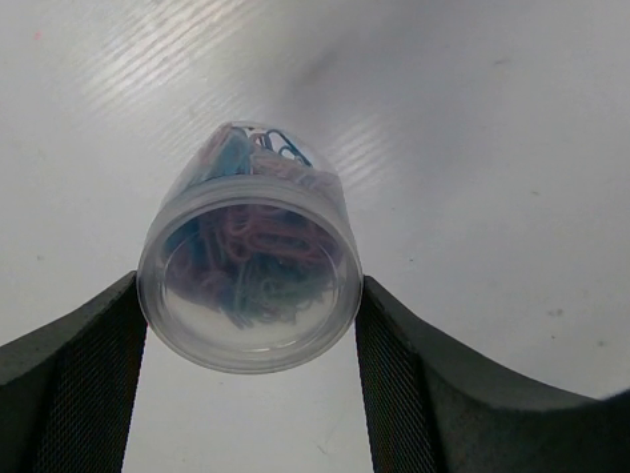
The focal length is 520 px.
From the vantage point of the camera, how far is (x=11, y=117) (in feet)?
0.874

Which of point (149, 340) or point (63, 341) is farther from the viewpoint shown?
point (149, 340)

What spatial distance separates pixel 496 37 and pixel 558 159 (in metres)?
0.076

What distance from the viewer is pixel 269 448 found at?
374mm

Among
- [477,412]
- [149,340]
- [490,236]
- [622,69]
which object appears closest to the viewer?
[477,412]

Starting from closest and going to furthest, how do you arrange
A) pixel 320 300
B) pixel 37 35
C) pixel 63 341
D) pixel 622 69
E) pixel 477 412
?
pixel 477 412
pixel 63 341
pixel 320 300
pixel 37 35
pixel 622 69

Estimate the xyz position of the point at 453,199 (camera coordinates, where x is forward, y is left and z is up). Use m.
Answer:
(0.299, -0.077, 0.021)

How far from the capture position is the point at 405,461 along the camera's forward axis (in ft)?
0.313

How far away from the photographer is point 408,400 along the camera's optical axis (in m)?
0.093

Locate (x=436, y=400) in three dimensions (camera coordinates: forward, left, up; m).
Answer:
(0.078, -0.017, -0.024)

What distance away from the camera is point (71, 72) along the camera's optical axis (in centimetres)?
25.8

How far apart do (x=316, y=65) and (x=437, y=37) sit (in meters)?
0.061

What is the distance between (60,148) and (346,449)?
27.7 centimetres

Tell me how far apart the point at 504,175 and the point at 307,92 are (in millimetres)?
118

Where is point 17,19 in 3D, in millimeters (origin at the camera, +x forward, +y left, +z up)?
(246, 149, 109)

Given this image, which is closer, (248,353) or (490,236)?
(248,353)

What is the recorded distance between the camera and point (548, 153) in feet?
0.951

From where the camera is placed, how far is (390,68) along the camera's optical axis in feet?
0.874

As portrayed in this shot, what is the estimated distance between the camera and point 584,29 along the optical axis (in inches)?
10.38

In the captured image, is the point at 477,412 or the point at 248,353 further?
the point at 248,353

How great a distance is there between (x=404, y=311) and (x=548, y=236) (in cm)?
22.8

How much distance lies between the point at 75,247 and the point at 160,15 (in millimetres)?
143

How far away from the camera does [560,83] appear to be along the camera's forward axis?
274mm
